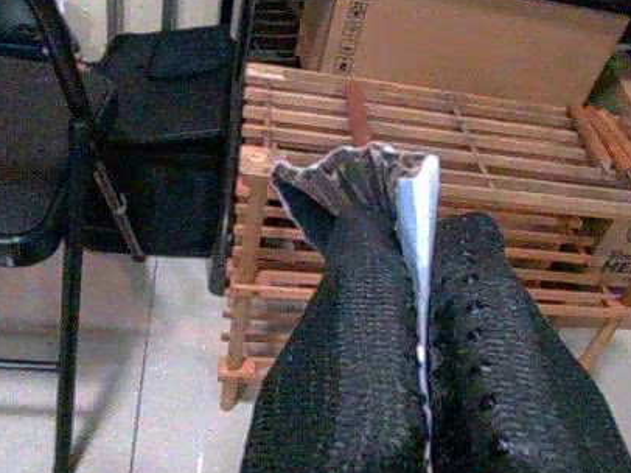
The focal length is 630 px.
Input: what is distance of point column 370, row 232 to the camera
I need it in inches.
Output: approximately 3.3 in
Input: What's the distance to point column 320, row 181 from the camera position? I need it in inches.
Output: approximately 4.1 in
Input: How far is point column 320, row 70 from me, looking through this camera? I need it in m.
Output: approximately 0.909 m
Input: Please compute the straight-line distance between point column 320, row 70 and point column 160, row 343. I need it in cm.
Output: approximately 49.3 cm
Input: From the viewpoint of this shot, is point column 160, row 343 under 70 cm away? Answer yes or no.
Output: no
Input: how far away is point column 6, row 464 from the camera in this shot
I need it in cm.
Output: approximately 87.3 cm
